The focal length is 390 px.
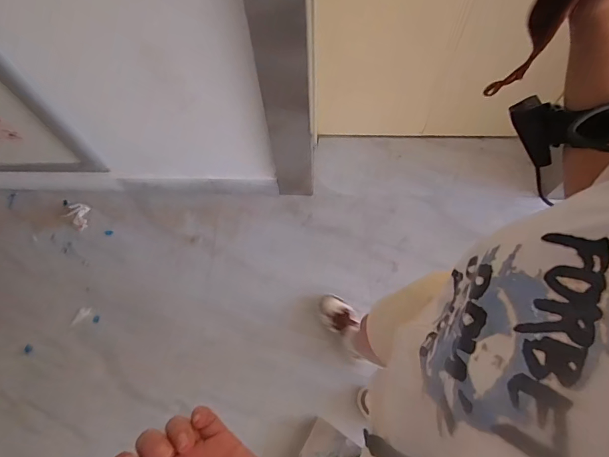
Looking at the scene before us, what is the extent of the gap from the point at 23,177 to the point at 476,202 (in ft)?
5.94

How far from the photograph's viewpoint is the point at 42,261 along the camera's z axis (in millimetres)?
1499

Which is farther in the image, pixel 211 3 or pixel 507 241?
pixel 211 3

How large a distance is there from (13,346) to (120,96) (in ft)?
3.25

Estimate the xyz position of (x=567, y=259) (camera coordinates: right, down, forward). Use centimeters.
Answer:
(15.4, 1.8, 22.8)

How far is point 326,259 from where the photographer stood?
4.841 feet

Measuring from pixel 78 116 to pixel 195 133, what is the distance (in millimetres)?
357

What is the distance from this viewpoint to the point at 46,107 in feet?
3.90

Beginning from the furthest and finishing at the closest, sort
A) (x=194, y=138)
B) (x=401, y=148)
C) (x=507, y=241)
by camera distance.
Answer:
(x=401, y=148) > (x=194, y=138) > (x=507, y=241)

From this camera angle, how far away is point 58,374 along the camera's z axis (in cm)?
135.5

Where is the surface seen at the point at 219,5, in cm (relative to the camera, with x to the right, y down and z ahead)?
(-20.1, -52.9, 92.7)

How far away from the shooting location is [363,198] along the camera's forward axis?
1.59 meters

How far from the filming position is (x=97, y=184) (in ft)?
5.21

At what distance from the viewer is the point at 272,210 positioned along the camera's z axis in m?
1.64

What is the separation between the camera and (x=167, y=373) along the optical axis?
1275mm

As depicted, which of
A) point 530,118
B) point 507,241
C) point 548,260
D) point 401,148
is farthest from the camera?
point 401,148

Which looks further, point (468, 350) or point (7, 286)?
point (7, 286)

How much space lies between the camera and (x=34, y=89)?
1.13 m

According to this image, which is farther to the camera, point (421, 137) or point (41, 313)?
point (421, 137)

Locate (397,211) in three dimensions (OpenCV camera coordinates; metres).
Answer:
(0.371, -0.068, 1.564)

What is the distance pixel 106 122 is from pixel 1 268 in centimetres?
78.7

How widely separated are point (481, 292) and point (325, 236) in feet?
4.05

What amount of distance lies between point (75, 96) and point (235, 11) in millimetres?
568
